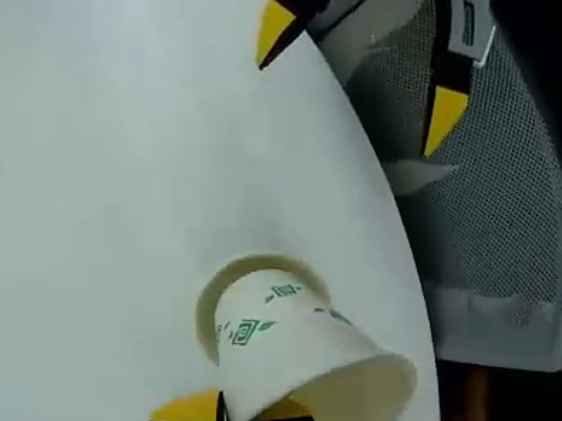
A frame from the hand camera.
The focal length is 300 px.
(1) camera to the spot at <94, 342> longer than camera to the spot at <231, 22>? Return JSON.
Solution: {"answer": false}
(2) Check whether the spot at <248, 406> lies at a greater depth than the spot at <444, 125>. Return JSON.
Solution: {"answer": false}
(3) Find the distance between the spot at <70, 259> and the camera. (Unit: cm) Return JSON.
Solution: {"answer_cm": 23.2}
